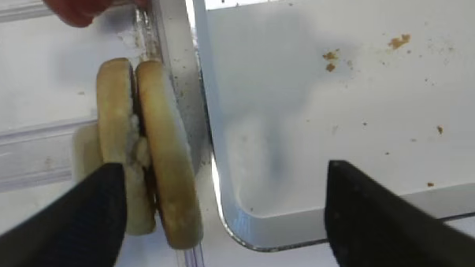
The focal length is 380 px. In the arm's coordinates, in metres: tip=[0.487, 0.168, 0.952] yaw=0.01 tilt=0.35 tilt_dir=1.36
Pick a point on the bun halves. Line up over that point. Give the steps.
Bun halves: pixel (169, 157)
Spot straight below the gripper: (209, 140)
Offset right in the image ≈ -0.020 m
Offset up in the image ≈ 0.004 m
Image right, in the arm's axes = (cos(yaw), sin(yaw)) = (cos(0.01), sin(0.01)) = (1.000, 0.010)
Image up, in the arm's axes = (-sin(yaw), cos(yaw)) = (-0.010, 1.000)
Move = offset right · image right + offset up · image up = -0.020 · (1.000, 0.010) + 0.004 · (-0.010, 1.000) = (-0.020, 0.004) m
New position = tip + move = (0.487, 0.168) + (-0.020, 0.004) = (0.467, 0.172) m
Distance to move = √((-0.020)² + 0.004²) = 0.02040 m
Already lined up (within 0.02 m)? 0.02040 ≥ 0.02, so no
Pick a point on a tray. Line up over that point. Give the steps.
Tray: pixel (286, 110)
Spot straight below the gripper: (209, 140)
Offset right in the image ≈ 0.049 m
Offset up in the image ≈ 0.017 m
Image right, in the arm's axes = (cos(yaw), sin(yaw)) = (cos(0.01), sin(0.01)) = (1.000, 0.010)
Image up, in the arm's axes = (-sin(yaw), cos(yaw)) = (-0.010, 1.000)
Move = offset right · image right + offset up · image up = 0.049 · (1.000, 0.010) + 0.017 · (-0.010, 1.000) = (0.049, 0.017) m
New position = tip + move = (0.487, 0.168) + (0.049, 0.017) = (0.536, 0.185) m
Distance to move = √(0.049² + 0.017²) = 0.052 m
Already lined up (within 0.02 m)? 0.052 ≥ 0.02, so no
